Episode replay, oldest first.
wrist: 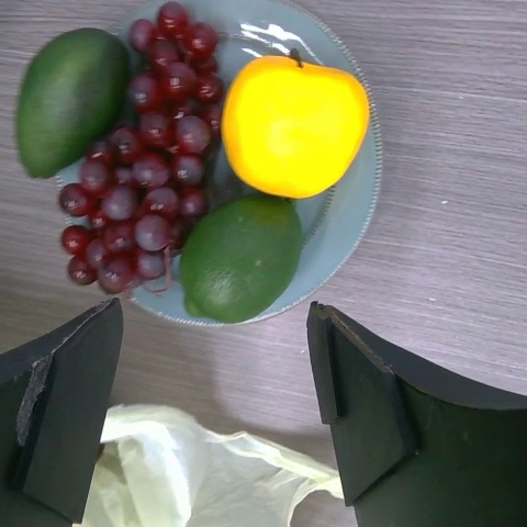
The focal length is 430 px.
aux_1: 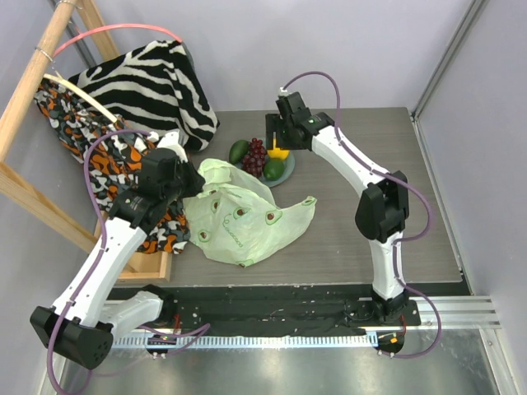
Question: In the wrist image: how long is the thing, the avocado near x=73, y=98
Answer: My estimate is 8.9cm.

